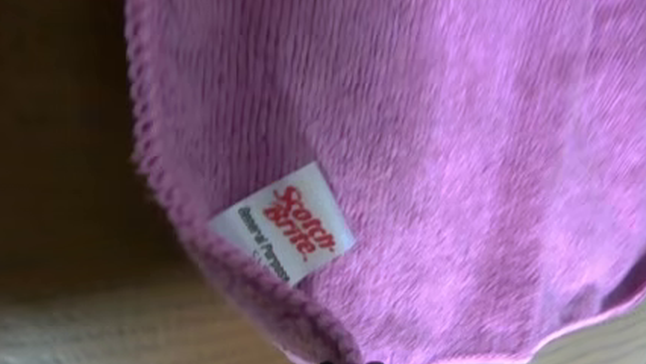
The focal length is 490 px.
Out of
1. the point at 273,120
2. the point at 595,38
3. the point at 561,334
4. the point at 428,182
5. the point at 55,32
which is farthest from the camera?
the point at 561,334

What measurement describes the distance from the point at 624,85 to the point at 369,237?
122 millimetres

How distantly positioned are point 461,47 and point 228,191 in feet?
0.238

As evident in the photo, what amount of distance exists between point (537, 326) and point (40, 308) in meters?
0.171

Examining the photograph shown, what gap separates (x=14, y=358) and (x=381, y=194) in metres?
0.084

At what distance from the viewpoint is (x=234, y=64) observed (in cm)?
9.7

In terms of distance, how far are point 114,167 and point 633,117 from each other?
0.613 feet

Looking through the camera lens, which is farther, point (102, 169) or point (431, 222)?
point (431, 222)

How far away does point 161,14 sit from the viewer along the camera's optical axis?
8.8 cm

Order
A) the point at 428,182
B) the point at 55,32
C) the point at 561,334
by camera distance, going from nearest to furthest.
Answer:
1. the point at 55,32
2. the point at 428,182
3. the point at 561,334

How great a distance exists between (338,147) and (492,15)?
0.195ft

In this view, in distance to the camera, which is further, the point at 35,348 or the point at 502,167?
the point at 502,167

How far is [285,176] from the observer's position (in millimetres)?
109

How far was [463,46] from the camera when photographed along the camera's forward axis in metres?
0.130

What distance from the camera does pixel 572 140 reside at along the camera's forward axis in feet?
0.557

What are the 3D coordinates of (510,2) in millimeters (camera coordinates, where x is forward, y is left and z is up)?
(136, -52, 49)

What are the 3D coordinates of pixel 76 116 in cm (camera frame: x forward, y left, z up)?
(8.5, 4.1, 1.1)

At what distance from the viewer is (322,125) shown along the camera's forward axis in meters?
0.111

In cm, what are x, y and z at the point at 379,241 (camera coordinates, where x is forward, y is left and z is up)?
(12.9, -1.5, -1.6)

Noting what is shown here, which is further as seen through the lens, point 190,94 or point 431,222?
point 431,222

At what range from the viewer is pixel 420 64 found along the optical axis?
0.123 meters

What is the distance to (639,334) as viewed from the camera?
0.280 meters

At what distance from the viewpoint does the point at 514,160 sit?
151 millimetres
